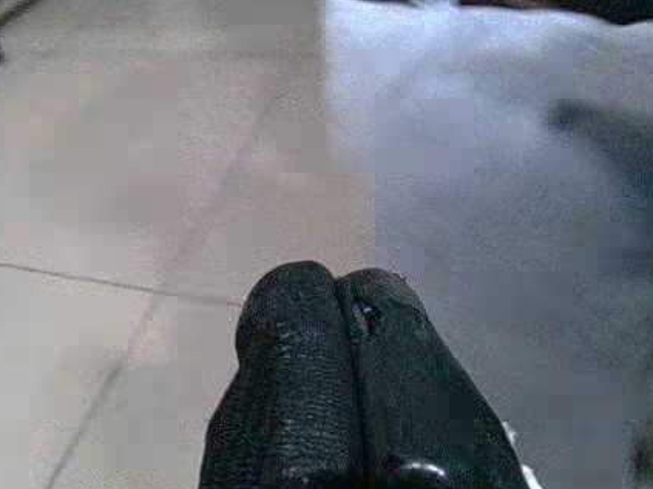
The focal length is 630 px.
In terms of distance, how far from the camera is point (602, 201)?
0.33 meters

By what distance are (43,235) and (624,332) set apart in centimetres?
75.2

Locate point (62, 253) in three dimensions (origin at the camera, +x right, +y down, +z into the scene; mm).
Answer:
(-356, 12, 831)

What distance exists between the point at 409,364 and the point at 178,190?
85.5 centimetres

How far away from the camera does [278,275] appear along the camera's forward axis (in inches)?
3.33

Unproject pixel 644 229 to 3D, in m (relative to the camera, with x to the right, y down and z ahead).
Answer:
(0.163, -0.008, 0.334)

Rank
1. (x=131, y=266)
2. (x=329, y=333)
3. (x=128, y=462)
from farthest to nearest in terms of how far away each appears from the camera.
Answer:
(x=131, y=266) > (x=128, y=462) > (x=329, y=333)

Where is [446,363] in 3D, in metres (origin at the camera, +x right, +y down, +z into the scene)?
(0.013, 0.013, 0.071)

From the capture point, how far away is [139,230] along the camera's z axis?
84.5 centimetres

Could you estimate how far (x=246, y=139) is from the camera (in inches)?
37.48

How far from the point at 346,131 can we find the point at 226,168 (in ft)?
1.74

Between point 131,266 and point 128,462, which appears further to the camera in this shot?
point 131,266

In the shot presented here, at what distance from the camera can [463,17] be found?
0.37 metres

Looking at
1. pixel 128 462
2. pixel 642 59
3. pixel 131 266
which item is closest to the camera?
pixel 642 59

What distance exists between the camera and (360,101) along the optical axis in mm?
400

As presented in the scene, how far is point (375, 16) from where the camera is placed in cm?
41.3

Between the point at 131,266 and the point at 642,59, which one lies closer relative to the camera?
the point at 642,59

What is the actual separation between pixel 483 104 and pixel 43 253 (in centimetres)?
68.1

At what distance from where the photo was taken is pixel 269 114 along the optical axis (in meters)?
0.99

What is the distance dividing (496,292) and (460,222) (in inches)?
1.80

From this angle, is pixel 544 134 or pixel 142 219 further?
pixel 142 219

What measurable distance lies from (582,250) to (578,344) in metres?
0.06

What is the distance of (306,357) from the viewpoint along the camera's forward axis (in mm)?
66
